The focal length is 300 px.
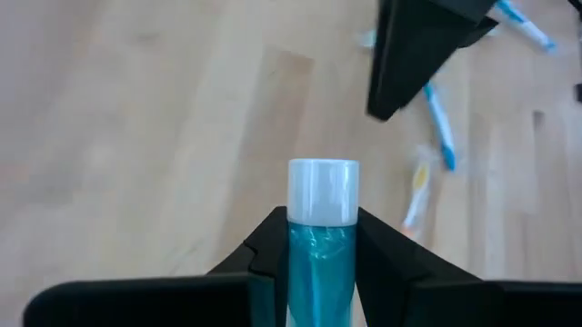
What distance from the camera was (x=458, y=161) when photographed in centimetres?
30.0

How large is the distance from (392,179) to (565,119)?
26.6 centimetres

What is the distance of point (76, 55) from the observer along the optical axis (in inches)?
8.90

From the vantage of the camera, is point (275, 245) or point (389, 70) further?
point (389, 70)

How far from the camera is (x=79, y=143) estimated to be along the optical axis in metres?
0.212

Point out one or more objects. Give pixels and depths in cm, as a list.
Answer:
- white cap (323,189): 8.8 cm

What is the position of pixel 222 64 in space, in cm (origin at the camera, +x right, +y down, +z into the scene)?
(-6.2, -8.9, 25.7)

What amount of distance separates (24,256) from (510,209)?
1.363ft

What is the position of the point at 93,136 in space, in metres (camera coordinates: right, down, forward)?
(-0.148, -0.022, 0.216)

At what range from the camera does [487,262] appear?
280 mm

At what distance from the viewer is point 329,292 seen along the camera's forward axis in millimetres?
85

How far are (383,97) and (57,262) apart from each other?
0.734 ft

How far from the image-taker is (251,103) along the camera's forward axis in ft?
0.838

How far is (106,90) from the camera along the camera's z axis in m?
0.226

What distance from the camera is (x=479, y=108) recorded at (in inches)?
12.82

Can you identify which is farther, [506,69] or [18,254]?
[506,69]

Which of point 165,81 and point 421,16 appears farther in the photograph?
point 165,81

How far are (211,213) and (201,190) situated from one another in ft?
0.065
